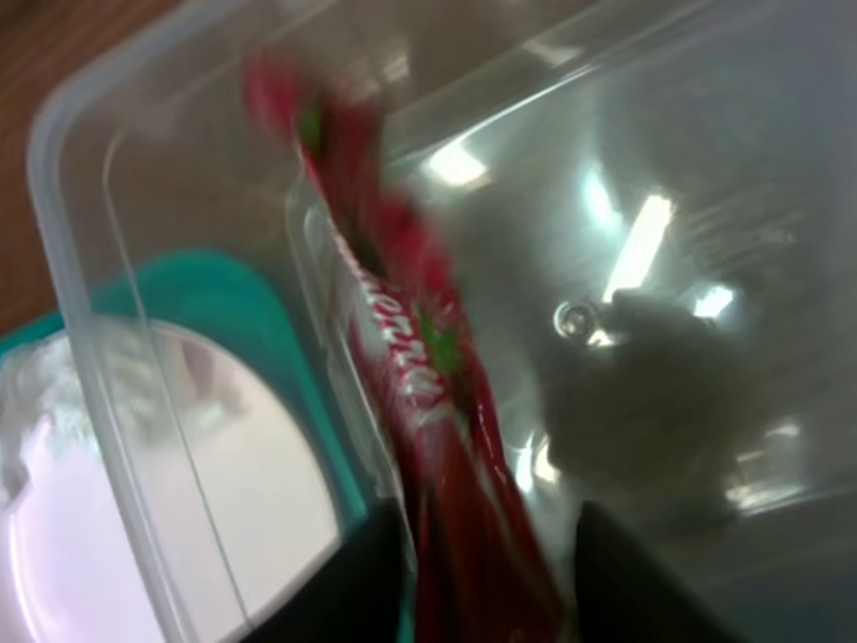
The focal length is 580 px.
Q1. sideways and vertical correction to aim the gripper at the round white plate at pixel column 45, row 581?
A: 196 mm to the right, then 140 mm down
B: 196 mm to the left, then 140 mm down
C: 196 mm to the left, then 140 mm up
D: 196 mm to the right, then 140 mm up
A1. B

Q2. What distance along the pointing axis separates the jaws from the round white plate?
A: 30 mm
B: 16 mm
C: 110 mm
D: 58 mm
A2. C

